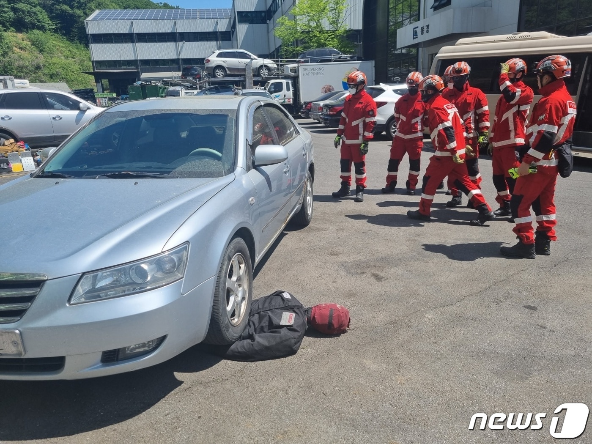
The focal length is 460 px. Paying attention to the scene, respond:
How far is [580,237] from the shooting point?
18.7ft

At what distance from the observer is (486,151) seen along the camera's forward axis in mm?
13297

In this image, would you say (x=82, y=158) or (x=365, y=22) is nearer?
(x=82, y=158)

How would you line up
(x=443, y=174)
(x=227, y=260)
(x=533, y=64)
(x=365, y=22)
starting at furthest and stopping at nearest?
(x=365, y=22) > (x=533, y=64) > (x=443, y=174) > (x=227, y=260)

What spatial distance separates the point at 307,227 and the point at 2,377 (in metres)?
4.28

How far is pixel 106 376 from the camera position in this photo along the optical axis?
2801mm

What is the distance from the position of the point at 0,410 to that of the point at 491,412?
2.85 metres

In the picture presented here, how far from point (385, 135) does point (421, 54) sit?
10329 millimetres

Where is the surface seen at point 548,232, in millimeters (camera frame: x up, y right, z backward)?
(-117, 2748, -5051)

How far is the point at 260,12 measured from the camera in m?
56.8

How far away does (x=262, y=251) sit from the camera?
4.02 meters

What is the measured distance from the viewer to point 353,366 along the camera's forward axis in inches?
123

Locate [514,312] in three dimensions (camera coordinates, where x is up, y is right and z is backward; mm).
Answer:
(-749, 1812, -3852)

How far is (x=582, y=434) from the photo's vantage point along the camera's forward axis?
2488 millimetres

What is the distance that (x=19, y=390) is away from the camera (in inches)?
114

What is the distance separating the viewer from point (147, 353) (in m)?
2.55

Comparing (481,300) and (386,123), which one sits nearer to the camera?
(481,300)

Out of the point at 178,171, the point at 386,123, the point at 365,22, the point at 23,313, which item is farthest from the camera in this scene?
the point at 365,22

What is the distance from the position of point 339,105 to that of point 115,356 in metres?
16.9

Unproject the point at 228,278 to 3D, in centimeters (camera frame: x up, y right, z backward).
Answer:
(-39, -46, -317)

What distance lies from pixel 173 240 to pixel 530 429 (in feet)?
7.33

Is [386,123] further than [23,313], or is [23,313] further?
[386,123]

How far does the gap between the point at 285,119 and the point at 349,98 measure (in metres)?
2.37
